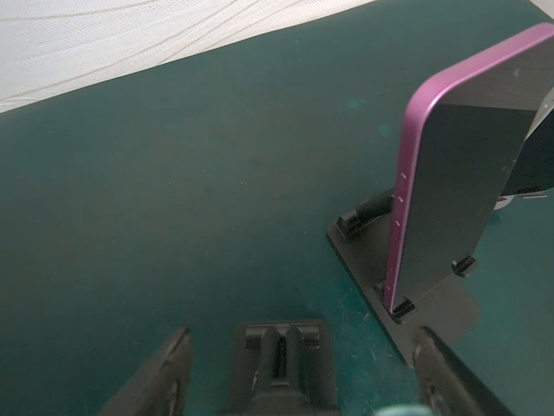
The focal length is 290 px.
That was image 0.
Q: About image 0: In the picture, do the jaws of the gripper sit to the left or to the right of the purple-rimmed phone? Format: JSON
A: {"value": "left"}
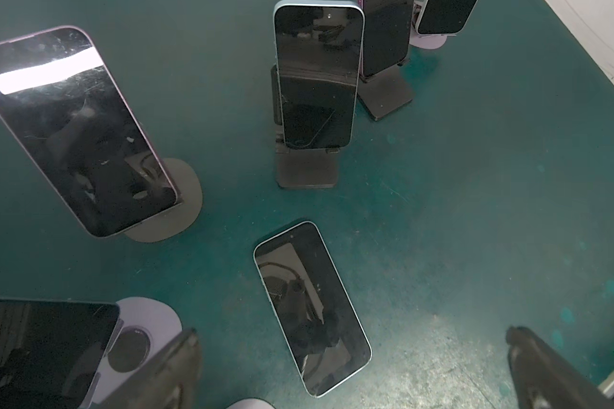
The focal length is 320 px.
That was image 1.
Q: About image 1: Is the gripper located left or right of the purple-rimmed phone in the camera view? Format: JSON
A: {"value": "right"}
